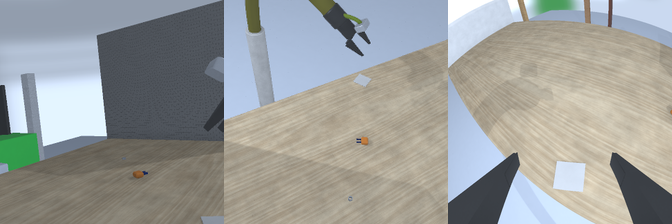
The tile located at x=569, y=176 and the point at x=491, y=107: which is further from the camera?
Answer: the point at x=491, y=107
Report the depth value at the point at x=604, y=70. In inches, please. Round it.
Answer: 15 in
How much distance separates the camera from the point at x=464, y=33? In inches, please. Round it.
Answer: 28 in
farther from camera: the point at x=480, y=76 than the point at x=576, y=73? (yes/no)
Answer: yes
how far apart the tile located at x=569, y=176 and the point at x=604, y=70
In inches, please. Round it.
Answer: 13 in
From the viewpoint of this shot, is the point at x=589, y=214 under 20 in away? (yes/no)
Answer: yes
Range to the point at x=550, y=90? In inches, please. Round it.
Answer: 14 in
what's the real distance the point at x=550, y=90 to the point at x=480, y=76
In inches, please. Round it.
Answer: 15 in
